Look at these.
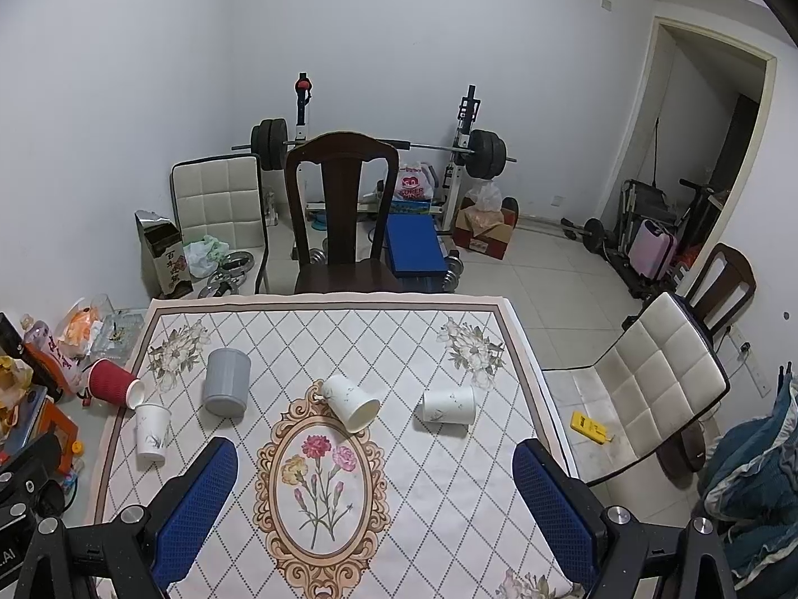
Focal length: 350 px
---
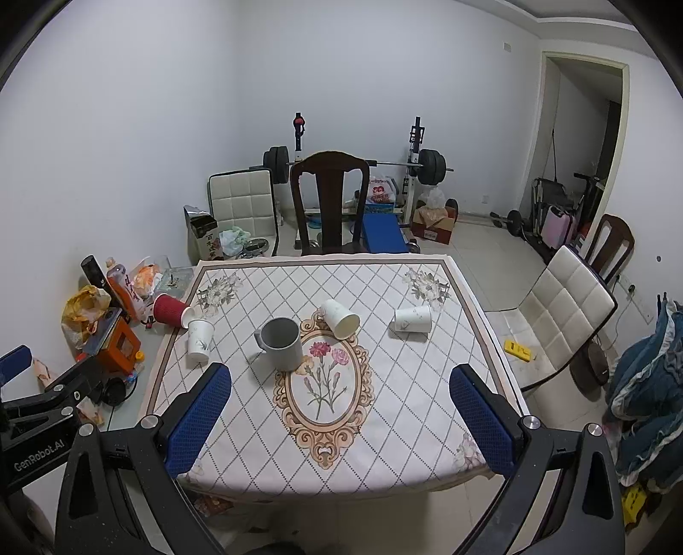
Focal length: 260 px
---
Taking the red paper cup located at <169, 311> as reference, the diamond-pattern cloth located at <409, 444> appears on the right side in the photo.
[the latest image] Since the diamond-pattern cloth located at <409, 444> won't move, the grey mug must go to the right in the image to meet it.
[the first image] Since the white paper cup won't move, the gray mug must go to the right in the image to meet it.
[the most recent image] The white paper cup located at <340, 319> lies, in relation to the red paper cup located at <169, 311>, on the right side of it in the image.
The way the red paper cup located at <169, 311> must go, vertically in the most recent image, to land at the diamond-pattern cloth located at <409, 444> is down.
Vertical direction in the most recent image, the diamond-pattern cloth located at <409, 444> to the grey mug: up.
